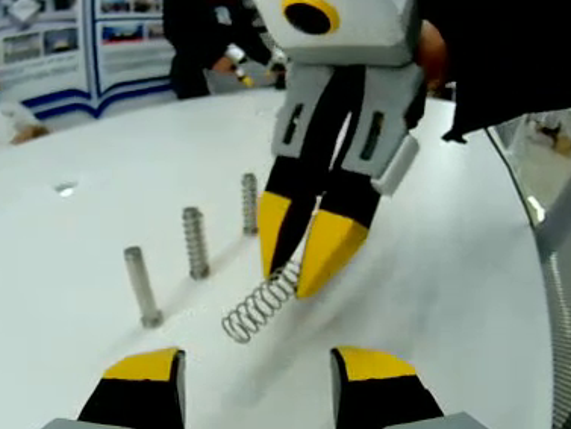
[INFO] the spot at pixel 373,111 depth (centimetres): 15.1
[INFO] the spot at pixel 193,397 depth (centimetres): 15.0
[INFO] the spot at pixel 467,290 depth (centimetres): 22.9
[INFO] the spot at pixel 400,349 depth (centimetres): 18.4
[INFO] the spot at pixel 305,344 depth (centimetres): 18.9
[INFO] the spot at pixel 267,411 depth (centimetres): 14.6
